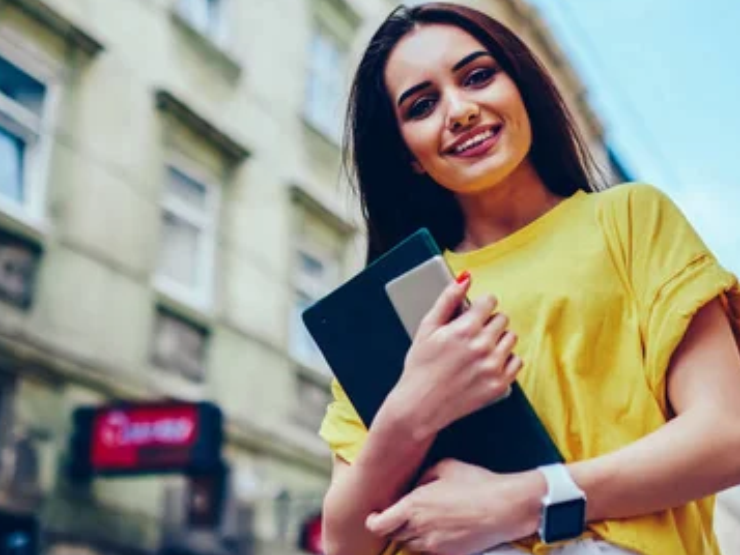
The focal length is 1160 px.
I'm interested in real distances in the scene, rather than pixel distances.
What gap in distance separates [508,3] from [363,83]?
677 inches

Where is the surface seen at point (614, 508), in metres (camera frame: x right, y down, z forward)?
(0.26, 0.24, 1.23)

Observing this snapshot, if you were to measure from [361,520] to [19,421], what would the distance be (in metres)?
7.54

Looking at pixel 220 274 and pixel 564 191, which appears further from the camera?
pixel 220 274

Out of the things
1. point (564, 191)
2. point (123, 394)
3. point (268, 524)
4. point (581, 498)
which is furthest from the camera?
point (268, 524)

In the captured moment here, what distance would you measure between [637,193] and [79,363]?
808 centimetres

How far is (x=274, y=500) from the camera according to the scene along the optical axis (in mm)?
11573

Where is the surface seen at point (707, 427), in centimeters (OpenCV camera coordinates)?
(36, 16, 124)

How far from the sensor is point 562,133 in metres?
1.61

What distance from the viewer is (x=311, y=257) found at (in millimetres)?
12772

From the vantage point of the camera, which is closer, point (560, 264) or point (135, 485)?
point (560, 264)

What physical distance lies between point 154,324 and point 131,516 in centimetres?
159

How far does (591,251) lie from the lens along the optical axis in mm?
1386

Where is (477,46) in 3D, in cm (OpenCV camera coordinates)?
(14, -31, 155)

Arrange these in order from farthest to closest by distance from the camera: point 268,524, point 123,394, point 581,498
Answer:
1. point 268,524
2. point 123,394
3. point 581,498

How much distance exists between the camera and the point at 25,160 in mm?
8878

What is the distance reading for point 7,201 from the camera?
28.0 feet

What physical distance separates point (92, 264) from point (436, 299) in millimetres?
8274

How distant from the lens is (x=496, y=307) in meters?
1.35

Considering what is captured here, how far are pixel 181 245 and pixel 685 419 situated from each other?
9.66 m

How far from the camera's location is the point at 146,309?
985 centimetres

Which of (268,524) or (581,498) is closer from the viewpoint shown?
(581,498)

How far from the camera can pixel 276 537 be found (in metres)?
11.6
